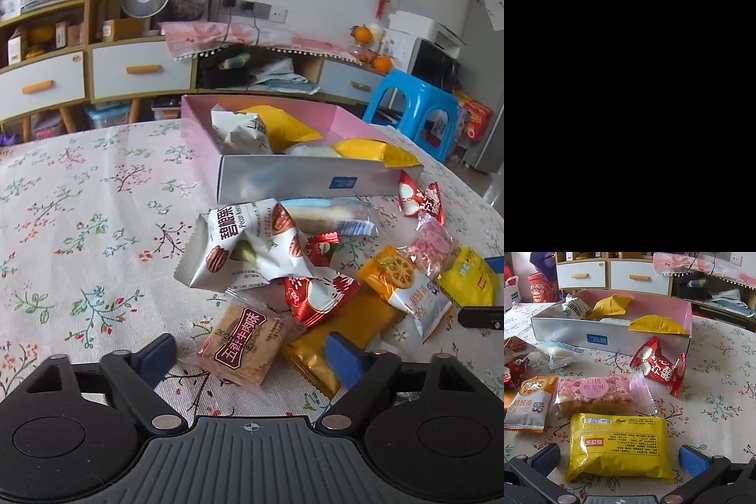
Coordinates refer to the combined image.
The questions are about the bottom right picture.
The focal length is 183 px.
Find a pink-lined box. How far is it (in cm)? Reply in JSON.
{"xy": [596, 337], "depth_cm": 24.4}
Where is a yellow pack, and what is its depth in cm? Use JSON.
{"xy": [619, 447], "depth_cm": 13.0}
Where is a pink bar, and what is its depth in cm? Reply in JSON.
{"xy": [596, 391], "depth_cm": 16.6}
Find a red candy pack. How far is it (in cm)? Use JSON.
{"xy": [660, 369], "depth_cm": 19.3}
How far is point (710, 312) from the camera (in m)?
0.917
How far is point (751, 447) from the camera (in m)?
0.152
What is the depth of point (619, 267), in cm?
87.0
